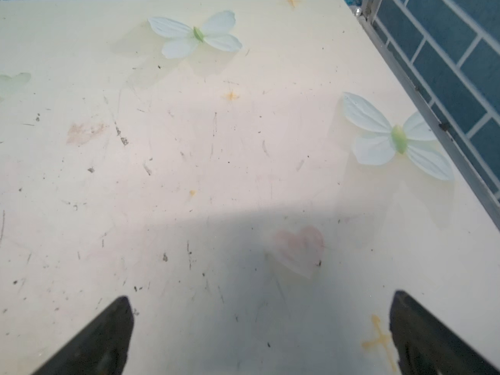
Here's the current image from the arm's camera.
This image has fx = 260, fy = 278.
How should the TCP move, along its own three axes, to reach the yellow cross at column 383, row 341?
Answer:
Move 0.076 m to the right, 0.073 m down and 0.029 m forward.
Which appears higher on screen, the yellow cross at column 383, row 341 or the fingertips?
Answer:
In the shot, the fingertips appear higher than the yellow cross at column 383, row 341.
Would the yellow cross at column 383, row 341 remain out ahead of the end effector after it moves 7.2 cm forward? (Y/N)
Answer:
N
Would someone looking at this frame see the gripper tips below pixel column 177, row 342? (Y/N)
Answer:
N.
